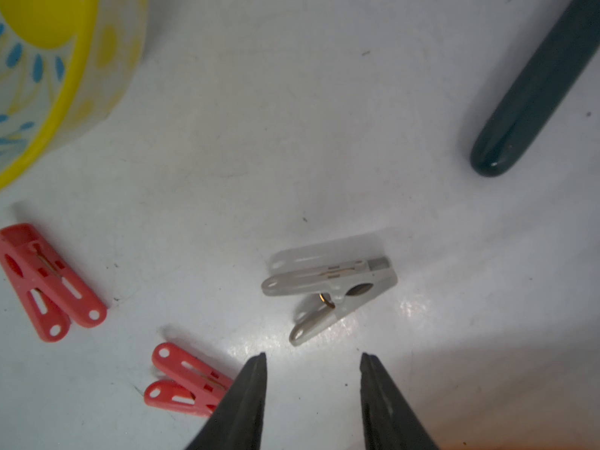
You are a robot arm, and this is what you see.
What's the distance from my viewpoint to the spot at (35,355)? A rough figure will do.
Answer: 152 mm.
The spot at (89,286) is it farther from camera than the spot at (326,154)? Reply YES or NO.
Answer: YES.
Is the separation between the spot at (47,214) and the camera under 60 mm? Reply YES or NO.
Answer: NO.
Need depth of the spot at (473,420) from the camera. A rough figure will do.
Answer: 125 mm.
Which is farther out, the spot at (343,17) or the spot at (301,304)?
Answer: The spot at (301,304).
